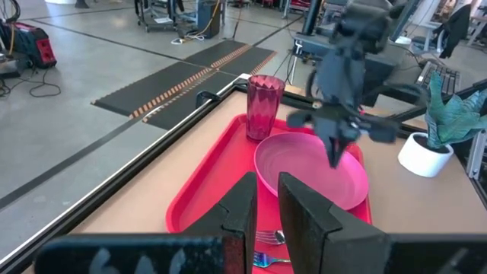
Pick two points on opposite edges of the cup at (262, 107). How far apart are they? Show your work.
Actual span ≈ 7.3 cm
Edge pixels: (248, 107), (277, 109)
Span in the image = √((277 − 248)² + (109 − 107)²) = 29 px
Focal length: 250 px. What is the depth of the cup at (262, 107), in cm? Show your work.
Depth = focal length × actual span / span in the image = 250 × 7.3 / 29 = 62.9 cm
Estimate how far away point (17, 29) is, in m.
2.72
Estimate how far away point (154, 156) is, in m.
0.57
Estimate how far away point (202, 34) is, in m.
4.55
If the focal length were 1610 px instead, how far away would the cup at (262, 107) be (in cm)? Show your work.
Depth = focal length × actual span / span in the image = 1610 × 7.3 / 29 = 405.3 cm
